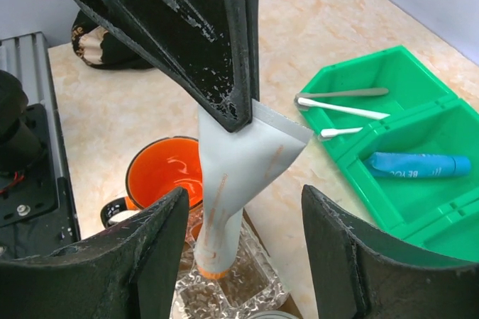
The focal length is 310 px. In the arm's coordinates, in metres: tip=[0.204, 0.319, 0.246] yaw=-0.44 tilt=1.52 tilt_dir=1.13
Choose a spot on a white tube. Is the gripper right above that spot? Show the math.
White tube: at (245, 156)
Where the gripper would land: (245, 193)
Gap right in the picture ≈ 0.000 m
Gap up in the picture ≈ 0.002 m
Picture right, in the arm's axes = (cos(yaw), sin(yaw)) = (cos(-0.44), sin(-0.44)) = (0.905, -0.426)
Picture up, in the arm's axes = (-sin(yaw), cos(yaw)) = (0.426, 0.905)
Move = gap right × picture right + gap up × picture up = 0.000 × (0.905, -0.426) + 0.002 × (0.426, 0.905) = (0.001, 0.002) m
New position = tip + move = (0.204, 0.319) + (0.001, 0.002) = (0.205, 0.321) m
Length of the move = √(0.001² + 0.002²) = 0.002 m
Lined up (within 0.02 m)? 0.002 < 0.02, so yes
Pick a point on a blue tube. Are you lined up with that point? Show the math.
Blue tube: at (396, 166)
Where the gripper would land: (245, 193)
Gap right in the picture ≈ 0.197 m
Gap up in the picture ≈ 0.151 m
Picture right, in the arm's axes = (cos(yaw), sin(yaw)) = (cos(-0.44), sin(-0.44)) = (0.905, -0.426)
Picture up, in the arm's axes = (-sin(yaw), cos(yaw)) = (0.426, 0.905)
Move = gap right × picture right + gap up × picture up = 0.197 × (0.905, -0.426) + 0.151 × (0.426, 0.905) = (0.243, 0.053) m
New position = tip + move = (0.204, 0.319) + (0.243, 0.053) = (0.447, 0.372) m
Length of the move = √(0.243² + 0.053²) = 0.249 m
Lined up (within 0.02 m)? 0.249 ≥ 0.02, so no
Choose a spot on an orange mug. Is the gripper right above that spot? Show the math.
Orange mug: at (164, 168)
Where the gripper would land: (245, 193)
Gap right in the picture ≈ -0.088 m
Gap up in the picture ≈ 0.113 m
Picture right, in the arm's axes = (cos(yaw), sin(yaw)) = (cos(-0.44), sin(-0.44)) = (0.905, -0.426)
Picture up, in the arm's axes = (-sin(yaw), cos(yaw)) = (0.426, 0.905)
Move = gap right × picture right + gap up × picture up = -0.088 × (0.905, -0.426) + 0.113 × (0.426, 0.905) = (-0.032, 0.140) m
New position = tip + move = (0.204, 0.319) + (-0.032, 0.140) = (0.172, 0.459) m
Length of the move = √((-0.032)² + 0.140²) = 0.144 m
Lined up (within 0.02 m)? 0.144 ≥ 0.02, so no
